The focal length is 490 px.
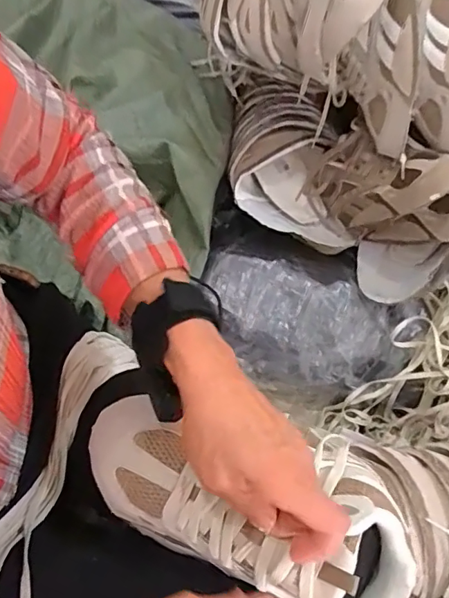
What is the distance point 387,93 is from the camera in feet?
2.19

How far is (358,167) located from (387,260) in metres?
0.15

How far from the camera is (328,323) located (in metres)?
0.75

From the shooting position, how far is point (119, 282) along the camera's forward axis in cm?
31.4

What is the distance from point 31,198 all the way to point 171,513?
0.766 ft

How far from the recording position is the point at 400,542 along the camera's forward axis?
0.33 meters

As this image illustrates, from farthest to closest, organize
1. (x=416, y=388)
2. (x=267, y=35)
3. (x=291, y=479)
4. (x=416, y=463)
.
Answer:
(x=416, y=388)
(x=267, y=35)
(x=416, y=463)
(x=291, y=479)

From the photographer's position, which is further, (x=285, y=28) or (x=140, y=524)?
(x=285, y=28)

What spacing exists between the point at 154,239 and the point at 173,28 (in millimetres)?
778

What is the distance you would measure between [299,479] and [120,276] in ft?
0.54

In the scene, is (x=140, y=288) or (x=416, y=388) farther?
(x=416, y=388)

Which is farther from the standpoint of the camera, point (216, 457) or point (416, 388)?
point (416, 388)

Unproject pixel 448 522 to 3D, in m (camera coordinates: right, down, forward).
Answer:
(0.203, 0.204, 0.437)

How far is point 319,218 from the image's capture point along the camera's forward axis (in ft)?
2.66

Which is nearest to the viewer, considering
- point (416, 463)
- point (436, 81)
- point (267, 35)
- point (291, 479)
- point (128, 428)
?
point (291, 479)

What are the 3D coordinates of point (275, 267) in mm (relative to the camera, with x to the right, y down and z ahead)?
(76, -44, 769)

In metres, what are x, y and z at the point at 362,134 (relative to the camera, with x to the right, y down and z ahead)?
(0.190, -0.225, 0.742)

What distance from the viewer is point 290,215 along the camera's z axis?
2.646ft

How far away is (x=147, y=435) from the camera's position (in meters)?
0.34

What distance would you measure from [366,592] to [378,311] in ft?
1.69

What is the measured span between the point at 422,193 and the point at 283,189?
231 mm

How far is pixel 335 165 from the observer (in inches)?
30.05

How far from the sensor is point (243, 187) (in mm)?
804
